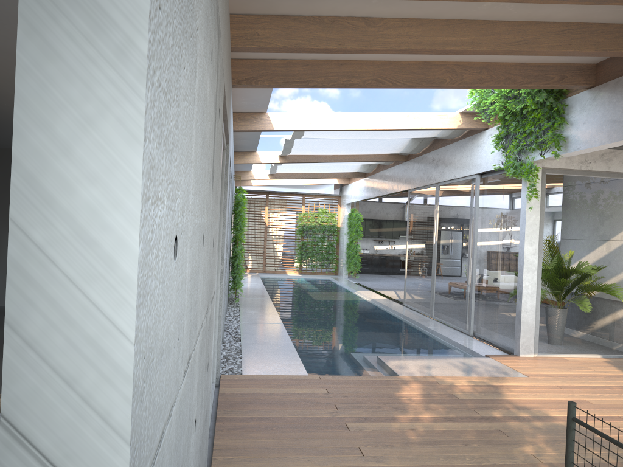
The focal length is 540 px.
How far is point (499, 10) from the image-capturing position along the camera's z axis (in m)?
4.54

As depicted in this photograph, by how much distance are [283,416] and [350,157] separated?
8858 millimetres

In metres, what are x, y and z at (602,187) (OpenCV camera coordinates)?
(4.16, -0.66, 7.72)

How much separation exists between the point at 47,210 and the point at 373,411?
4.68m

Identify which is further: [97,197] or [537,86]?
[537,86]

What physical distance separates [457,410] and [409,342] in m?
3.64

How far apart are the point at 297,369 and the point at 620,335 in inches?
191

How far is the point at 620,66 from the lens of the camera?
5770 mm

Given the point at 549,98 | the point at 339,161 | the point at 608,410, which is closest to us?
the point at 608,410

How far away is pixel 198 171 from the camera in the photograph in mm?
1453

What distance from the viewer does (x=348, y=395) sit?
210 inches

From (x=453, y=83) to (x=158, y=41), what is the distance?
5.72 m

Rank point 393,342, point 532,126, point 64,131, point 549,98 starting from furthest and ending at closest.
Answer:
point 393,342
point 532,126
point 549,98
point 64,131

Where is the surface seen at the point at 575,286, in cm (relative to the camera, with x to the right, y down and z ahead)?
(376, 75, 767)

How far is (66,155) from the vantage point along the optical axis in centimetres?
59

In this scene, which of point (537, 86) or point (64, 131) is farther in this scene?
point (537, 86)

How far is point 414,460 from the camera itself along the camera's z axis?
3866mm

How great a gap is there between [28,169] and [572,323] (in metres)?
8.26

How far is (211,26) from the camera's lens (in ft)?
5.66

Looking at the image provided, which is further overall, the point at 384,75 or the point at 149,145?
the point at 384,75

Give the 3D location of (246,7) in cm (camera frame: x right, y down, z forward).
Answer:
(-52, -181, 433)

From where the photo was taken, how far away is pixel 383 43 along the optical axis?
462 centimetres

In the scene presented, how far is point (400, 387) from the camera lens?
18.8 feet
